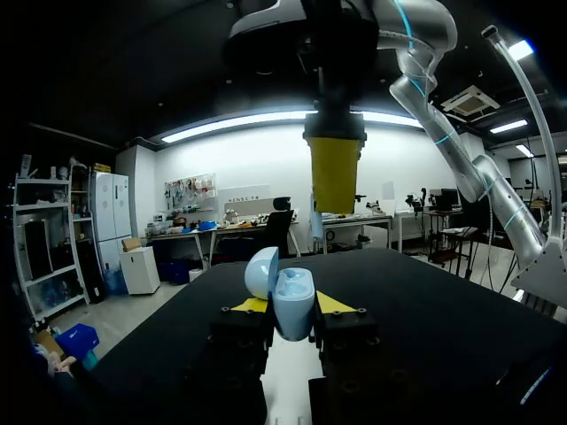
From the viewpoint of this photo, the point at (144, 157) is 2.66 m away.
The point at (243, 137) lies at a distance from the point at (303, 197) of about 1.56 m.
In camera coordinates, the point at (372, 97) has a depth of 2.64 m.
